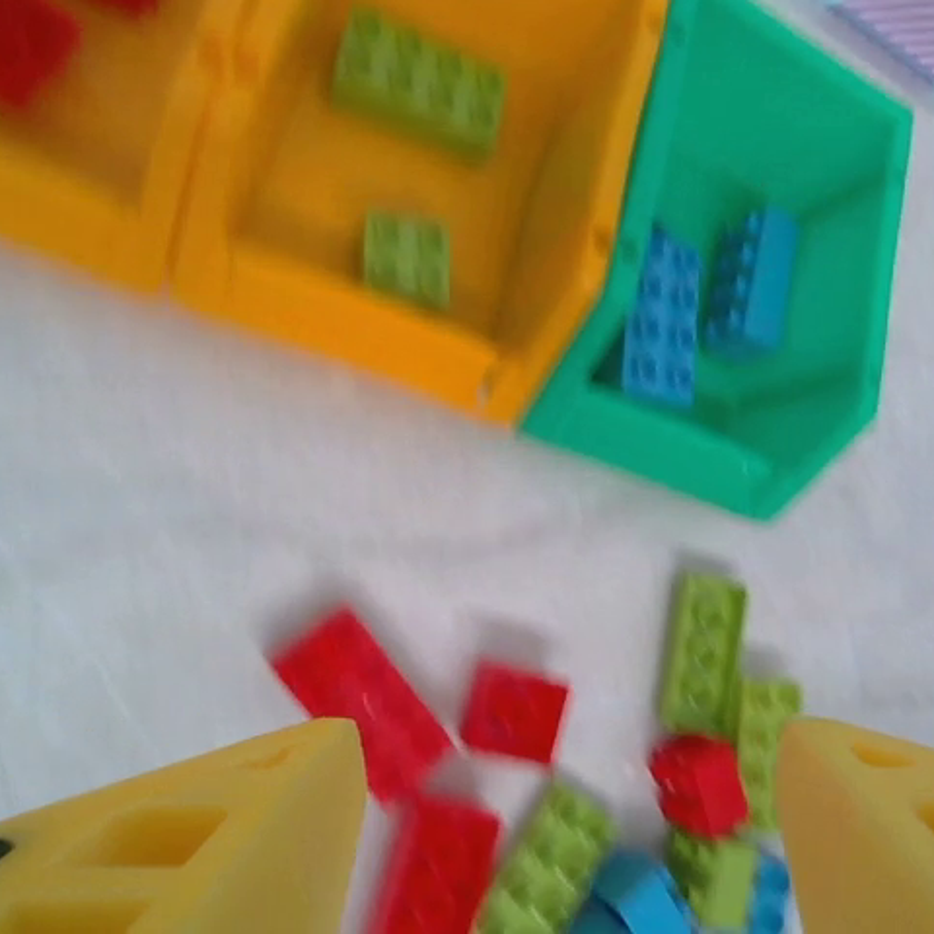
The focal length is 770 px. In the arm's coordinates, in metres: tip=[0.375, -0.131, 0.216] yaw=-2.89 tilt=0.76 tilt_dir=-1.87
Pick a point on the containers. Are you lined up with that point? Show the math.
Containers: at (711, 458)
Spot straight below the gripper: (323, 663)
Offset right in the image ≈ 0.138 m
Offset up in the image ≈ 0.075 m
Image right, in the arm's axes = (cos(yaw), sin(yaw)) = (cos(-2.89), sin(-2.89)) = (-0.969, -0.249)
Image up, in the arm's axes = (-sin(yaw), cos(yaw)) = (0.249, -0.969)
Move = offset right × image right + offset up × image up = 0.138 × (-0.969, -0.249) + 0.075 × (0.249, -0.969) = (-0.115, -0.107) m
Target = tip + move = (0.375, -0.131) + (-0.115, -0.107) = (0.260, -0.238) m
Length of the move = √((-0.115)² + (-0.107)²) = 0.157 m
Lined up (within 0.02 m)? 0.157 ≥ 0.02, so no
